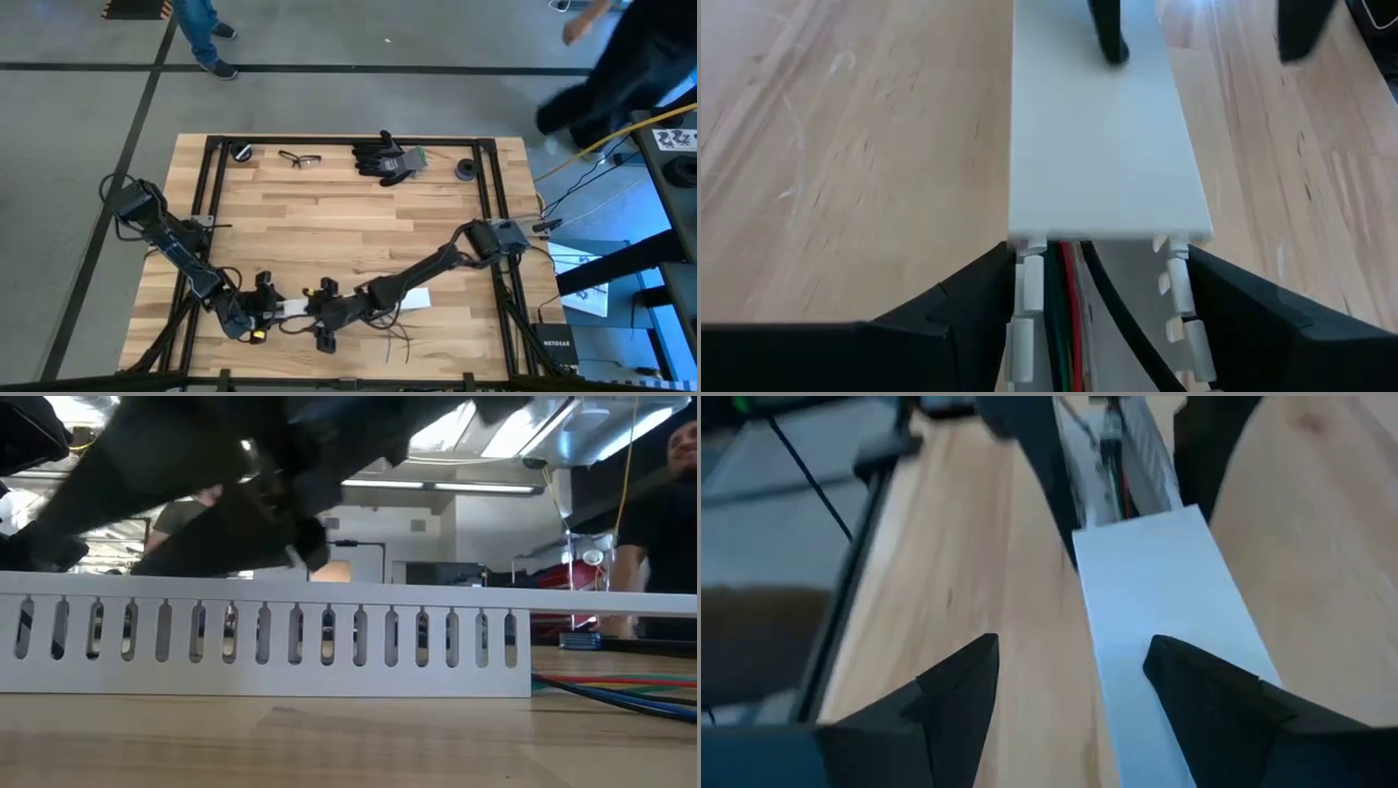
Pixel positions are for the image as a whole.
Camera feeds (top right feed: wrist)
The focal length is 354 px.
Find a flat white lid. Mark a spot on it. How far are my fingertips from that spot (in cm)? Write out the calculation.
Where the fingertips would meet: pixel (1085, 261), depth ≈ 11.0 cm
Flat white lid: pixel (1099, 131), depth ≈ 10.3 cm
Forward = object depth - fingertip depth = 10.3 - 11.0 = -0.7 cm
Right of the fingertips ≈ 0.3 cm
Down from the fingertips ≈ -3.9 cm
Straight-line distance = sqrt(forward^2 + right^2 + down^2) = sqrt((-0.7)^2 + 0.3^2 + (-3.9)^2) = 4.0 cm
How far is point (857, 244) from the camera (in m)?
0.125
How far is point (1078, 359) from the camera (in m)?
0.111
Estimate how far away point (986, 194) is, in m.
0.139
